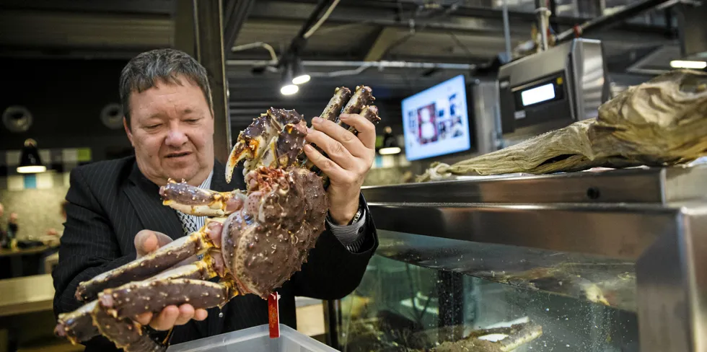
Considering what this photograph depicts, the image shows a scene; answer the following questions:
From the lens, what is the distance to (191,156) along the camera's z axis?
1.31 metres

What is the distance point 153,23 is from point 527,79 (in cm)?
461

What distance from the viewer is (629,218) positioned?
61cm

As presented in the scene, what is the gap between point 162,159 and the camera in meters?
1.31

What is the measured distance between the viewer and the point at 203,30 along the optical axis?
81.1 inches

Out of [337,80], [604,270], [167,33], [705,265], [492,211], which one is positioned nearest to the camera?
[705,265]

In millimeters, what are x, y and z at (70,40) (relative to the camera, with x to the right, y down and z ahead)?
(-3843, -1836, 6363)

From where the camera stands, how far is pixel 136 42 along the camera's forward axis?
6.48 m

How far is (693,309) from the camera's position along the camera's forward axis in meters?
0.55

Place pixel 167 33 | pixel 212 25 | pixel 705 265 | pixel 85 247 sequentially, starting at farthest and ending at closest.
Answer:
pixel 167 33 → pixel 212 25 → pixel 85 247 → pixel 705 265

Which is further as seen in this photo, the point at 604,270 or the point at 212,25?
the point at 212,25

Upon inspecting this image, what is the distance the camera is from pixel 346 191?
1021mm

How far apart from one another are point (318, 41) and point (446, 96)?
131 inches

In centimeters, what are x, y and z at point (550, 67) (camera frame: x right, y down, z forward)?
(117, -64, 278)

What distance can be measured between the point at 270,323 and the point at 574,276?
0.61m

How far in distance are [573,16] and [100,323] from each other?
7.28 meters

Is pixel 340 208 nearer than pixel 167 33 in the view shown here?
Yes

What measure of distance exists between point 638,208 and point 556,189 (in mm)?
135

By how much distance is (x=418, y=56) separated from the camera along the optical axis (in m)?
8.41

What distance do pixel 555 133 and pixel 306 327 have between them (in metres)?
1.65

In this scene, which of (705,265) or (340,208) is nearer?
(705,265)

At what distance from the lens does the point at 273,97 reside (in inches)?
332

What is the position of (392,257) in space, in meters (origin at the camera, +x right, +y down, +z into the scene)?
(0.11, 0.24, 1.37)
